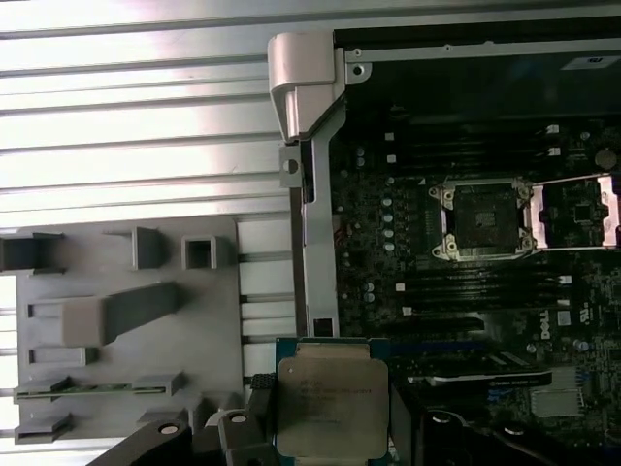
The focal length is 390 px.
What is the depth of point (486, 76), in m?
0.250
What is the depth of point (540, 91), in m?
0.291
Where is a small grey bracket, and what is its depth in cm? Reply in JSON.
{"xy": [289, 154], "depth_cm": 22.6}
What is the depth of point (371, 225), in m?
0.356
